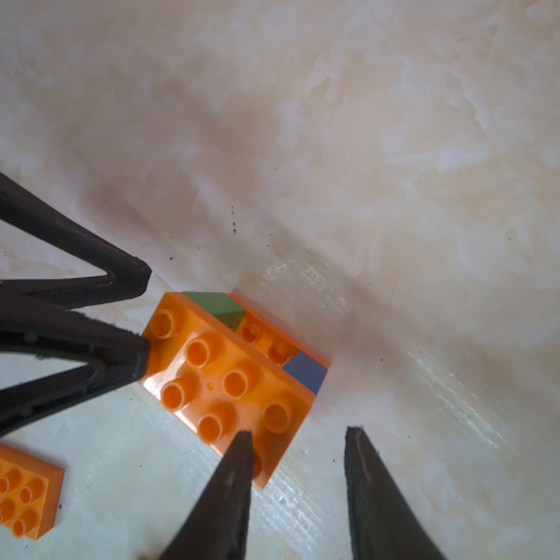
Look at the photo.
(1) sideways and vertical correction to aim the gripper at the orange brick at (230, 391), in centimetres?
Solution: 2.2 cm to the left, 0.9 cm up.
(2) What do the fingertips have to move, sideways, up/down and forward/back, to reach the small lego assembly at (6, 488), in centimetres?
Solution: 16.2 cm to the left, 9.1 cm down, 4.1 cm forward.
